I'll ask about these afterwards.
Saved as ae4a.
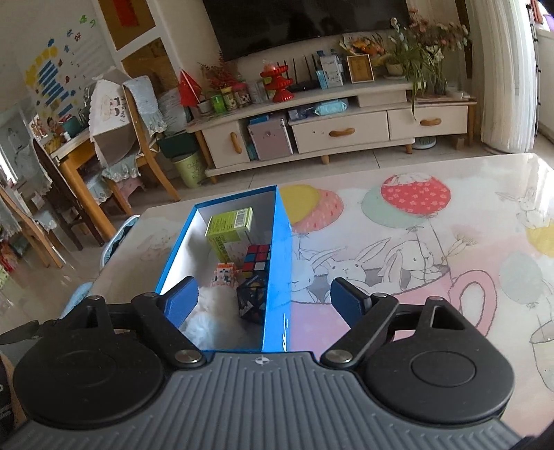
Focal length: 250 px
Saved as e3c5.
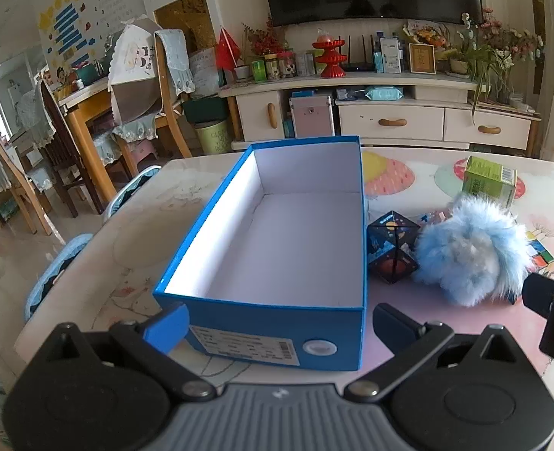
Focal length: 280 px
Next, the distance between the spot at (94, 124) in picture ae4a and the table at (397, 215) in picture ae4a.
About 1557mm

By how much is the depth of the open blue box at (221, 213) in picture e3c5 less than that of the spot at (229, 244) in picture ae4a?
91mm

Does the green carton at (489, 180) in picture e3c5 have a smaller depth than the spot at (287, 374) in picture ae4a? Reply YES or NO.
NO

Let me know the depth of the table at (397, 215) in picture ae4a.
About 428mm

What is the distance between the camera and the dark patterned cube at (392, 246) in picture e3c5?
About 261mm

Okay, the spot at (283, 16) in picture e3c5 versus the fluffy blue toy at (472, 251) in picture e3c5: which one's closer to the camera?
The fluffy blue toy at (472, 251) in picture e3c5

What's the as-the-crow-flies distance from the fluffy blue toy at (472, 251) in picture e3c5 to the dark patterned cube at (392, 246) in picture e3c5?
About 80mm

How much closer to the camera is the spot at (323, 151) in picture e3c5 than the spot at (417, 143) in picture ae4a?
926mm

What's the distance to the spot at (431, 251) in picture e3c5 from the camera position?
About 239mm

